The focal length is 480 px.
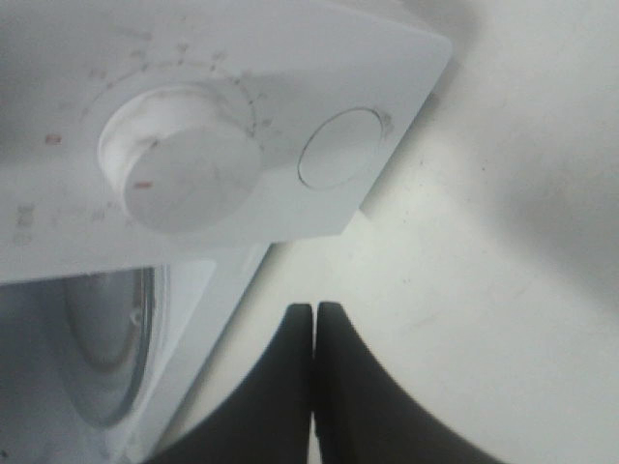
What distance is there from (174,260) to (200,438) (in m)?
0.105

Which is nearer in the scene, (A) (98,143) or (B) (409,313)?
(A) (98,143)

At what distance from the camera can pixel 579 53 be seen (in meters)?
0.152

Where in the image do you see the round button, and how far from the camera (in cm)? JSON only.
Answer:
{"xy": [340, 147], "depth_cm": 16.6}

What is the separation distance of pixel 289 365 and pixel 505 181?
0.119 m

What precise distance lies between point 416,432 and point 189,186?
77 mm

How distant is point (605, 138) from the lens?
0.485 ft

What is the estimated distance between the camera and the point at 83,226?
0.133m

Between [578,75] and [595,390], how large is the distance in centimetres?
9.9

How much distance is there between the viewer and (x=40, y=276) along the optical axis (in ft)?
0.454

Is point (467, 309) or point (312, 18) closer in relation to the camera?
point (312, 18)

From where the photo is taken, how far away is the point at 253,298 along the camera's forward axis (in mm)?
292

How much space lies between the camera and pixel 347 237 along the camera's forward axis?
23.2cm

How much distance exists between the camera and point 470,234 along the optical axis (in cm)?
18.3

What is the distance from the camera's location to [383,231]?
21.5 cm

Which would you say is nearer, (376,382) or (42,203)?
(376,382)

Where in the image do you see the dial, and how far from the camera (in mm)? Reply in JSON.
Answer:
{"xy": [185, 178], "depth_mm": 116}

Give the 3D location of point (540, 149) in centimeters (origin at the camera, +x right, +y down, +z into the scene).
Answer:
(7.7, -2.2, 16.3)

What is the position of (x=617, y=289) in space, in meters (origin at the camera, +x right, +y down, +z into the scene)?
(0.093, 0.023, 0.147)
